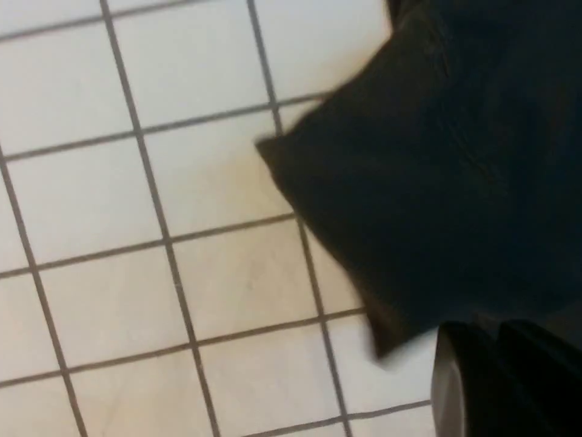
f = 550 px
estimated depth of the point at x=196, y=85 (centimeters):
18.9
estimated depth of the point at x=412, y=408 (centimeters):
20.8
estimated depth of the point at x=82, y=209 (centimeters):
19.1
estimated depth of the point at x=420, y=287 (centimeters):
20.1
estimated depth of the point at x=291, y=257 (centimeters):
19.8
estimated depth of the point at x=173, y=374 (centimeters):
20.0
